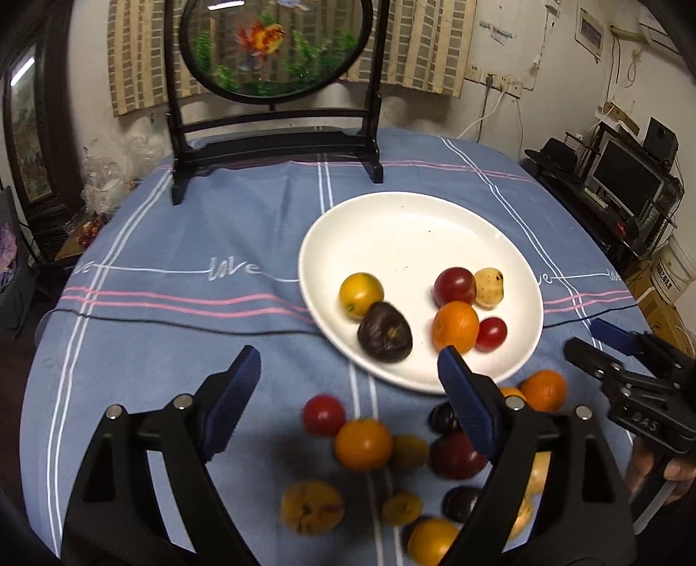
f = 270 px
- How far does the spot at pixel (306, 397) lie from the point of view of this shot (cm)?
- I'd estimate 18.7 cm.
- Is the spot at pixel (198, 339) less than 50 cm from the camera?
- Yes
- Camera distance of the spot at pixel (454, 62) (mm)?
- 697 mm or so.
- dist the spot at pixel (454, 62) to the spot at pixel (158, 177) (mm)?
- Straight line: 1020 mm.
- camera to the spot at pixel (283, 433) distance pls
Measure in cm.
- Approximately 16.6 cm.
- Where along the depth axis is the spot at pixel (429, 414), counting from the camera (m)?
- Somewhere near 0.181 m.
